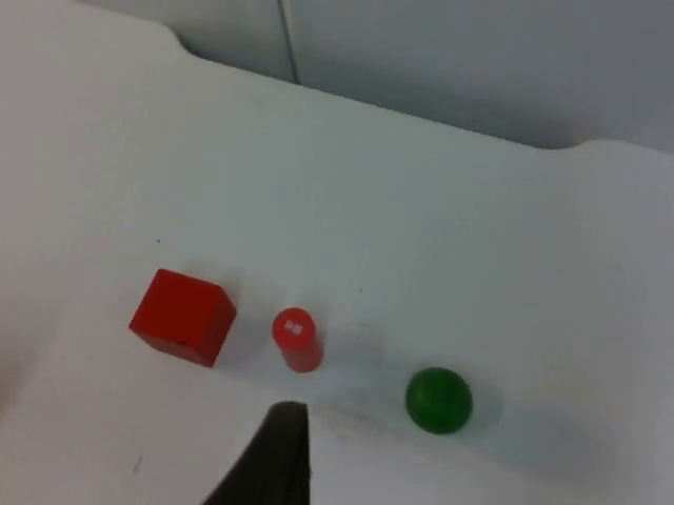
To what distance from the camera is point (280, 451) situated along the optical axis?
92 millimetres

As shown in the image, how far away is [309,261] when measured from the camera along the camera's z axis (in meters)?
0.506

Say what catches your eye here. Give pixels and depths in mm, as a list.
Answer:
- wall [474, 64]: 521 mm
- cube [181, 318]: 439 mm

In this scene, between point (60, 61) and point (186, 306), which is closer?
point (186, 306)

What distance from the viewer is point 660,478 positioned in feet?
1.380

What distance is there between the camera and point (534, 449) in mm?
433

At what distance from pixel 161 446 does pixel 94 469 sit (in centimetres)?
4.7

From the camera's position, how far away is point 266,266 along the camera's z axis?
507mm

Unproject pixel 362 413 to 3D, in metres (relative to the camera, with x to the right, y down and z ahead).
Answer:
(0.019, 0.101, 0.451)

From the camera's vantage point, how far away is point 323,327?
481 mm

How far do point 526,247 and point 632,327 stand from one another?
9.5 cm

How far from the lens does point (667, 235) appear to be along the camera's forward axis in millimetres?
497

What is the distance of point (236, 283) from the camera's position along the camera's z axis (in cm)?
50.2

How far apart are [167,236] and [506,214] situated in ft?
0.897

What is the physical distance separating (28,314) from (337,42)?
339 millimetres

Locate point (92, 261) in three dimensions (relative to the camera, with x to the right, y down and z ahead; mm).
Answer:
(-196, -8, 518)

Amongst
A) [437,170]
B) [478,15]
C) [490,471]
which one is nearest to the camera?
[490,471]

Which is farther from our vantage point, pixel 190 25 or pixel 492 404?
pixel 190 25
